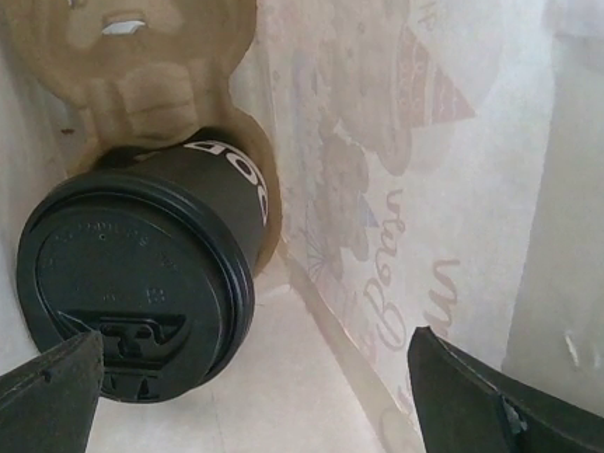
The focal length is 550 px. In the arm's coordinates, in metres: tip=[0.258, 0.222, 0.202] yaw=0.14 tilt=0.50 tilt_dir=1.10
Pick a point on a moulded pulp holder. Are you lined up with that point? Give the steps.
Moulded pulp holder: pixel (131, 23)
Going straight down, the gripper lands at: (218, 272)
Error right in the image: about -0.014 m
Error up in the image: about 0.075 m
Image right, in the arm's axes = (cos(yaw), sin(yaw)) = (cos(0.14), sin(0.14)) = (0.990, 0.140)
Image up, in the arm's axes = (-sin(yaw), cos(yaw)) = (-0.140, 0.990)
Move = error right * image right + error up * image up = -0.014 * (0.990, 0.140) + 0.075 * (-0.140, 0.990) = (-0.024, 0.072) m
Goal = tip + move = (0.258, 0.222) + (-0.024, 0.072) = (0.234, 0.294) m
Length of the move = sqrt((-0.024)^2 + 0.072^2) = 0.076 m
Lined up (within 0.02 m)? 0.076 >= 0.02, so no
